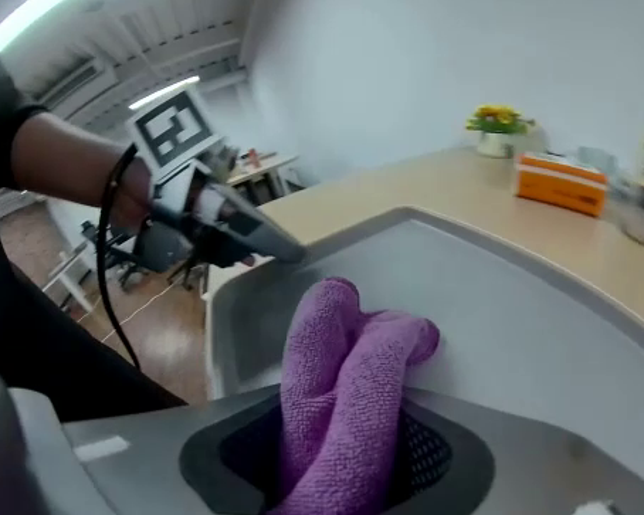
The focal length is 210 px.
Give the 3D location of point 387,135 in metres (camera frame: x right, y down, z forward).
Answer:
(0.389, -0.757, 1.196)

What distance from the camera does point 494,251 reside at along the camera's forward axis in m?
0.168

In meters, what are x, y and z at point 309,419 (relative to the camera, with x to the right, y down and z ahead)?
(-0.006, 0.060, 0.067)

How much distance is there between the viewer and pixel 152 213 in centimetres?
15.9

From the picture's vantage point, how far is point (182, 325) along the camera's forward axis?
156.0 cm

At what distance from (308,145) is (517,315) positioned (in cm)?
257.2

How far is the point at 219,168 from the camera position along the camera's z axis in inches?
7.52

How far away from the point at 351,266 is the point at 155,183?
18.9 cm

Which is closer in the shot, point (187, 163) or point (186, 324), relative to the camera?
point (187, 163)

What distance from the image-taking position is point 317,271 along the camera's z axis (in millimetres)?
222

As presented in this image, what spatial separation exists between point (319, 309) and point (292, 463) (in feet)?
0.220

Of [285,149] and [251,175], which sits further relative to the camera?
[285,149]

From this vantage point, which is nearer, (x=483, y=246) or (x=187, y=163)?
(x=187, y=163)

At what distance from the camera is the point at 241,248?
219mm

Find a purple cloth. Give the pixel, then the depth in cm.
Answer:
[341,419], 6.3 cm

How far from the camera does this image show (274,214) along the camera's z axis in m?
0.468

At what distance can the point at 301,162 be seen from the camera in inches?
109.31

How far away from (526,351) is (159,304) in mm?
2637
